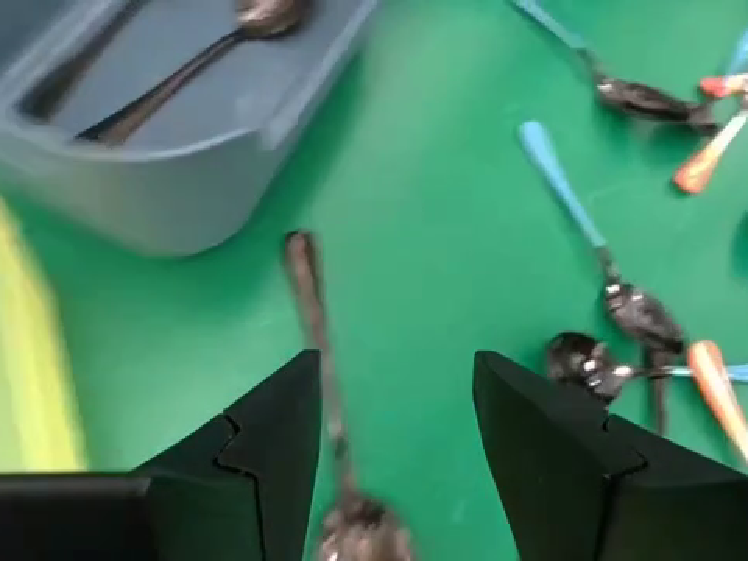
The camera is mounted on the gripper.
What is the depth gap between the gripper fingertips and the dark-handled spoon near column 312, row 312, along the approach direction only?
approx. 14.3 cm
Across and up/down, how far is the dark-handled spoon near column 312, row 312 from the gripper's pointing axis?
left: 3.1 cm; down: 4.6 cm
